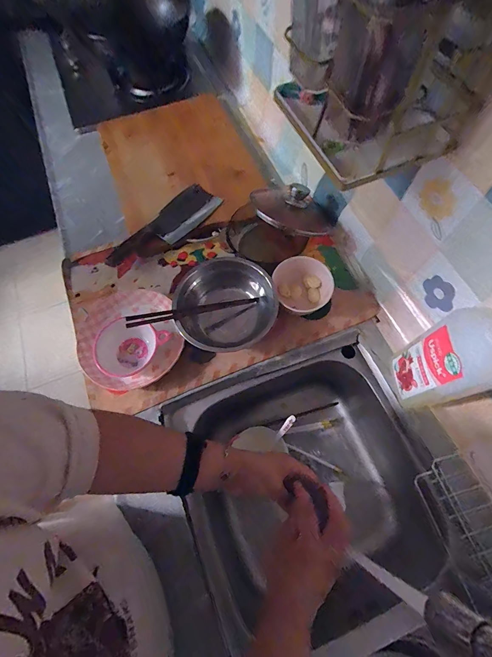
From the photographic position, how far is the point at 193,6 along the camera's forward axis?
1053mm

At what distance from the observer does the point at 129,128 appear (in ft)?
2.658

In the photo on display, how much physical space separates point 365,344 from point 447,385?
19.8cm

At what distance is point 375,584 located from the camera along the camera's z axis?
0.458 meters

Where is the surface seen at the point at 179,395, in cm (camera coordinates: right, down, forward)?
(-12.0, 12.2, 55.3)

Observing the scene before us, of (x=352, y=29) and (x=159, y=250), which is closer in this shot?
(x=352, y=29)

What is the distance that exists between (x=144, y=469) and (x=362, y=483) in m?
0.527

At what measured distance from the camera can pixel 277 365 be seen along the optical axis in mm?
584

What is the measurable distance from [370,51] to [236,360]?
444 mm

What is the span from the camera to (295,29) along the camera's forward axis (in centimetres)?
34.9

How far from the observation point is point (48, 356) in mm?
1583

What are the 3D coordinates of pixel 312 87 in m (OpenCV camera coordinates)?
(0.082, -0.298, 0.379)

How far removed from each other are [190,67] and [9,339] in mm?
1444

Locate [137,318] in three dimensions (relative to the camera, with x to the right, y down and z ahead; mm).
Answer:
(-186, -16, 522)

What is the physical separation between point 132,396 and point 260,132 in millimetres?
732

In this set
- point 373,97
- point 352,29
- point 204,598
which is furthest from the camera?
point 204,598

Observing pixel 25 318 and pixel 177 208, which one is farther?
pixel 25 318

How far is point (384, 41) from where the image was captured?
10.53 inches

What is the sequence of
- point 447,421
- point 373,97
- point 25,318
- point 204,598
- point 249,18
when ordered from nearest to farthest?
point 373,97, point 204,598, point 447,421, point 249,18, point 25,318

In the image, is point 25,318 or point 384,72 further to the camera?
point 25,318

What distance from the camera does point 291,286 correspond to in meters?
0.603

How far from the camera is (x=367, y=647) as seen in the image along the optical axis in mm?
440

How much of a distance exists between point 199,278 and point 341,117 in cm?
35.2
